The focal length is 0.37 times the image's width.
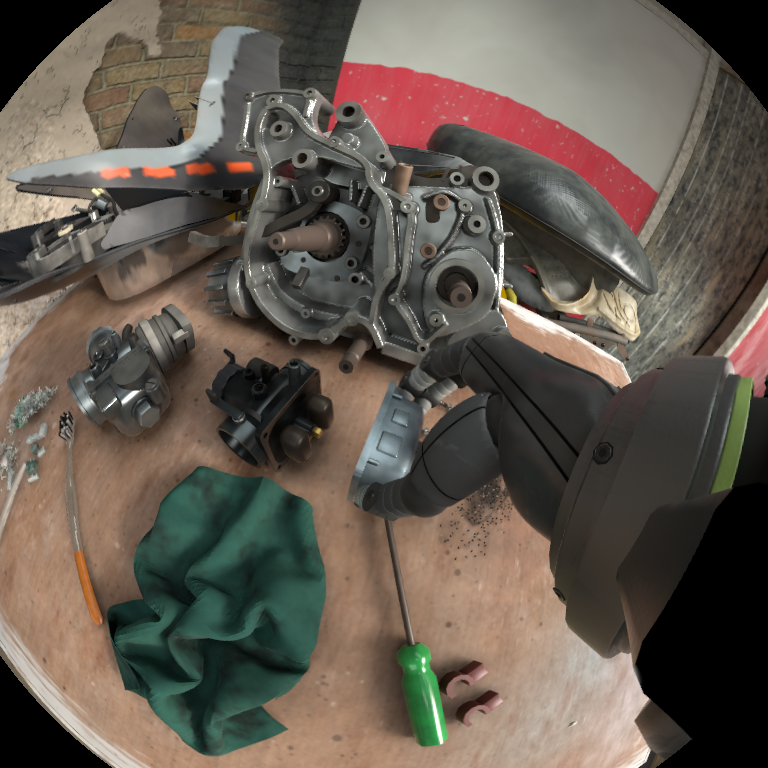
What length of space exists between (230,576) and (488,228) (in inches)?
11.65

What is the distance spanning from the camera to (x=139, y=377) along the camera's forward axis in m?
0.14

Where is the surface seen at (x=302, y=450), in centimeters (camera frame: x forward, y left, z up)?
(16.0, 4.8, -3.9)

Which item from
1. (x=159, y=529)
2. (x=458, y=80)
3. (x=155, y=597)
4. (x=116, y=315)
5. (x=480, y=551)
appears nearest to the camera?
(x=155, y=597)

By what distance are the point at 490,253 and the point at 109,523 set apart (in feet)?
1.15

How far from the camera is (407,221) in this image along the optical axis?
19.5 centimetres

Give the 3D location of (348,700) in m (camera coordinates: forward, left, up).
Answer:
(0.090, 0.021, -0.186)

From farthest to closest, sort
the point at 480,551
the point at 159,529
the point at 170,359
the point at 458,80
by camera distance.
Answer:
1. the point at 458,80
2. the point at 170,359
3. the point at 480,551
4. the point at 159,529

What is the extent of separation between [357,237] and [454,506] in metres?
0.23

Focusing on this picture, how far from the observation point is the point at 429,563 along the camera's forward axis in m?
0.16

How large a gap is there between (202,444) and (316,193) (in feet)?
0.69

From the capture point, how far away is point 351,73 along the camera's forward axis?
61.6 centimetres

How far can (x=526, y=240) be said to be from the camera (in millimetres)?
612

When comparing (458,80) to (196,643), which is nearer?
(196,643)

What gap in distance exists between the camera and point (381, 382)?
251 mm

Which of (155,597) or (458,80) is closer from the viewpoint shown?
(155,597)

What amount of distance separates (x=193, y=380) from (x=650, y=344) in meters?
1.56

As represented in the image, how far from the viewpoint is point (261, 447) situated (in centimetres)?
15.2

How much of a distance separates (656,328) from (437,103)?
4.310 ft

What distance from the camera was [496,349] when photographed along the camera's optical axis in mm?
90

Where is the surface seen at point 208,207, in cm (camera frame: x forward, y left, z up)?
(24.7, 21.0, 21.1)

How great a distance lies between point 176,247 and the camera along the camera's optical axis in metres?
0.26

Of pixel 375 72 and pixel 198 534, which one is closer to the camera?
pixel 198 534
